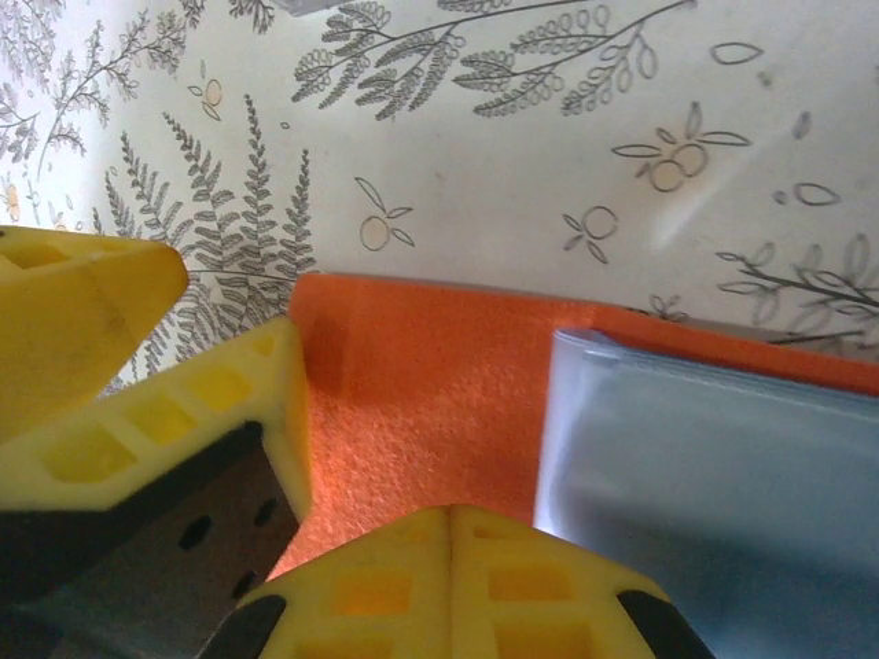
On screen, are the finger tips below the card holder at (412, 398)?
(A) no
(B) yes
(B) yes
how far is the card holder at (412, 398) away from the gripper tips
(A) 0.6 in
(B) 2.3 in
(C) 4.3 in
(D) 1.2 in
(D) 1.2 in
